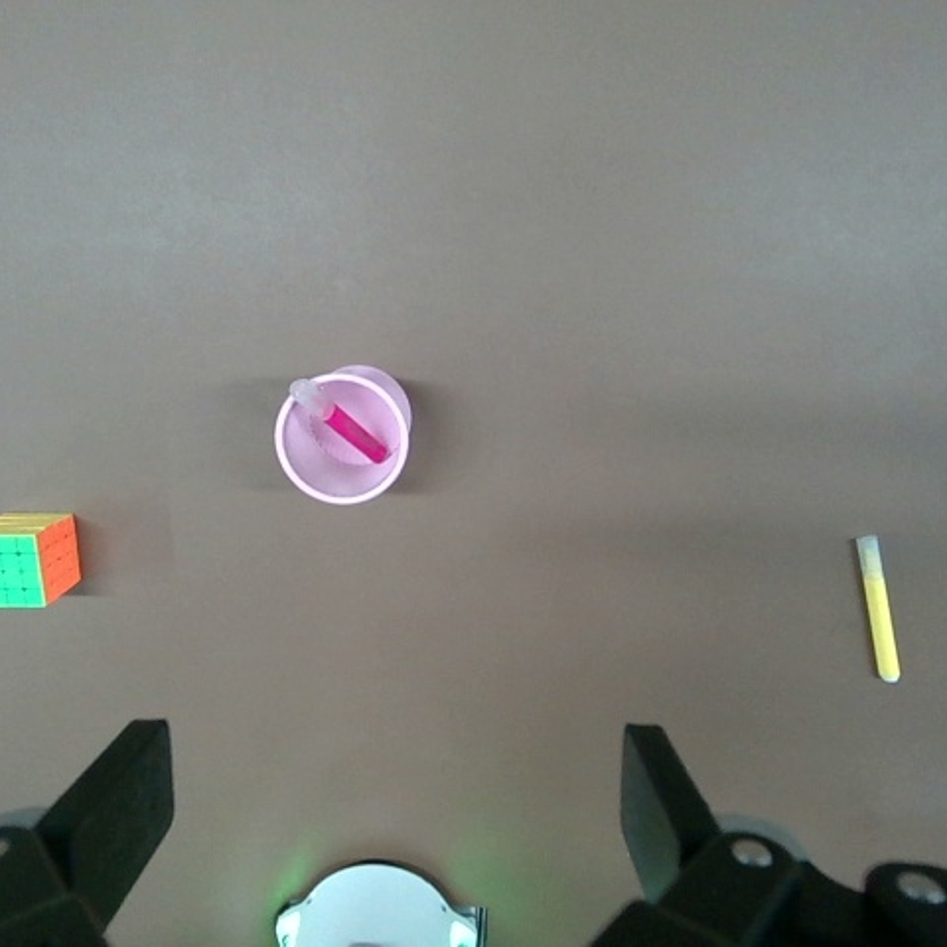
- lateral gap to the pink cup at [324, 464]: left 82 mm
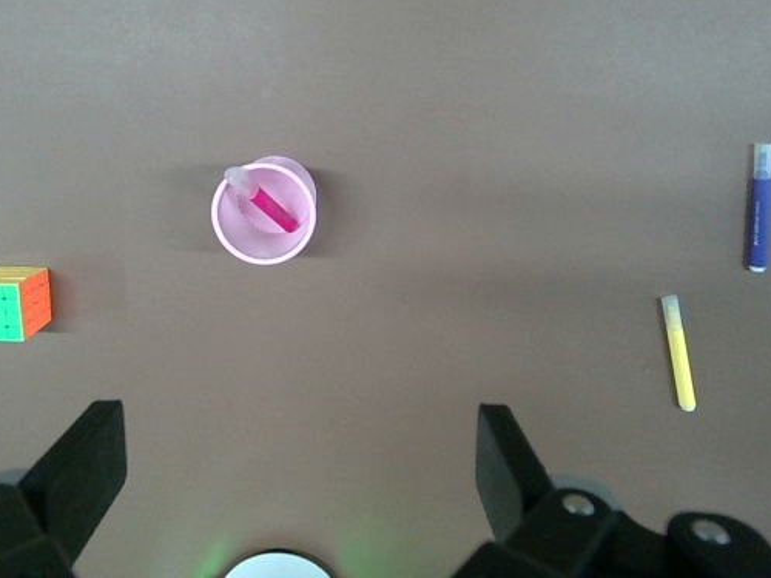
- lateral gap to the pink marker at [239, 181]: left 73 mm
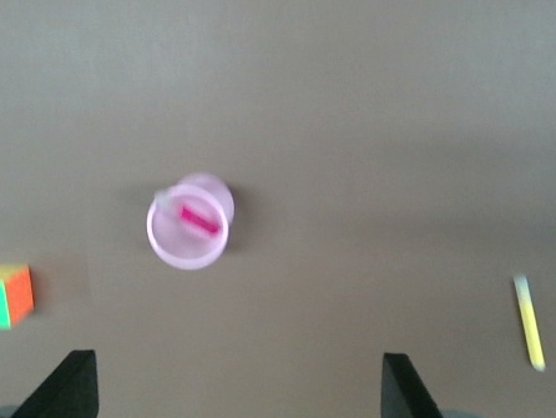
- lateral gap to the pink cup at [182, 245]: left 96 mm
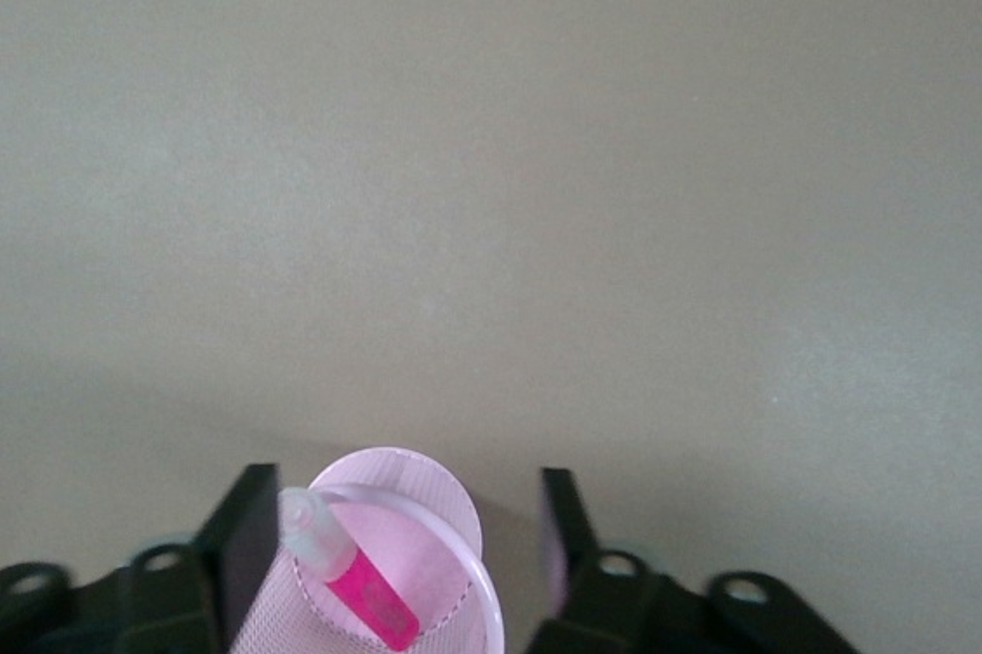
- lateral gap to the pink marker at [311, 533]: left 27 mm
